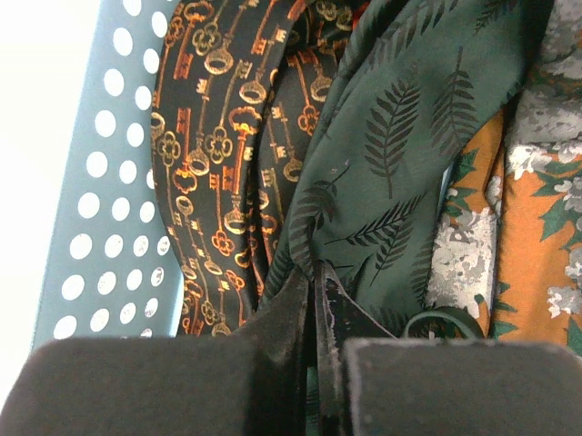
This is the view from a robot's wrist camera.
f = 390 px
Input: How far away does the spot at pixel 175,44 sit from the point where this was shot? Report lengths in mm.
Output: Around 147 mm
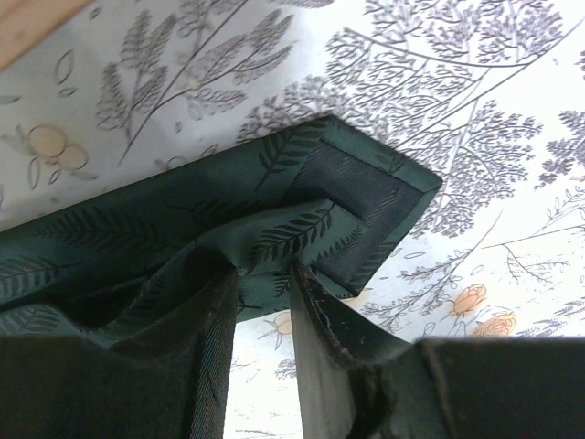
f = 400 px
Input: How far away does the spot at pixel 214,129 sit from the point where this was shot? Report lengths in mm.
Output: Around 118 mm
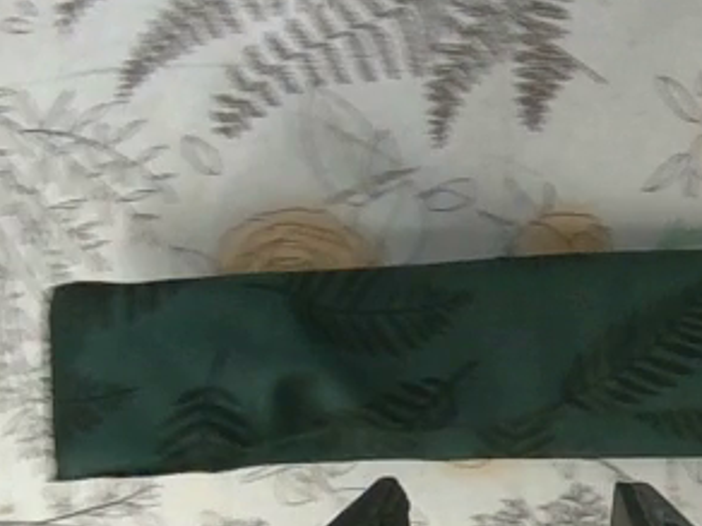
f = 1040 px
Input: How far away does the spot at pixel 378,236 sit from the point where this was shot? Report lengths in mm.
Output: Around 219 mm
